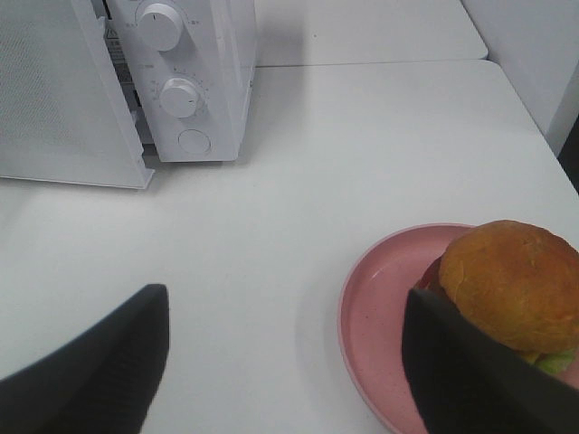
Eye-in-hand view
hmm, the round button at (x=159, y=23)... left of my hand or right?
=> left
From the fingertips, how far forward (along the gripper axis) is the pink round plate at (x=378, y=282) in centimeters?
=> 24.1 cm
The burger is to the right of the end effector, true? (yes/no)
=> yes
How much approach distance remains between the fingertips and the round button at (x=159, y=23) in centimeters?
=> 32.3 cm
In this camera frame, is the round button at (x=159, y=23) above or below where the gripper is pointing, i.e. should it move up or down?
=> up
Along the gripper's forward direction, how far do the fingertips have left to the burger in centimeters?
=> 15.2 cm
